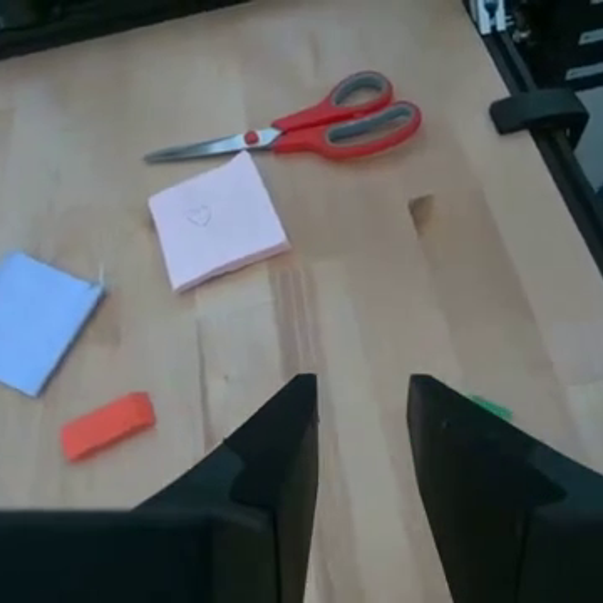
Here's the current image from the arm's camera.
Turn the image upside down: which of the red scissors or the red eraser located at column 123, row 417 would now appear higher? the red eraser
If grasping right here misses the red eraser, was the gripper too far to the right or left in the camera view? right
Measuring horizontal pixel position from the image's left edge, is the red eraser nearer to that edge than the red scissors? yes
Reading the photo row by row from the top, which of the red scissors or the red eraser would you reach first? the red scissors
